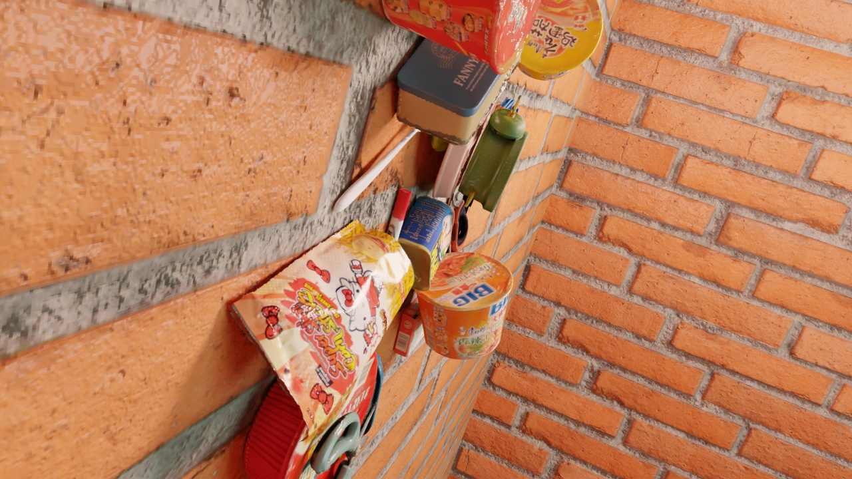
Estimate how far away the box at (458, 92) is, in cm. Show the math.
Endpoints: (398, 72), (488, 110)
Physical size ≈ 10.1 cm
Apparent size = √((488 − 398)² + (110 − 72)²) = 98 px
Focal length ≈ 610 px
Distance = focal length × physical size ÷ apparent size = 610 × 10.1 ÷ 98 = 62.9 cm
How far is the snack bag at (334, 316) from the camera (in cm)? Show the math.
Endpoints: (267, 361), (411, 262)
Physical size ≈ 15.6 cm
Apparent size = √((411 − 267)² + (361 − 262)²) = 175 px
Distance = focal length × physical size ÷ apparent size = 610 × 15.6 ÷ 175 = 54.4 cm
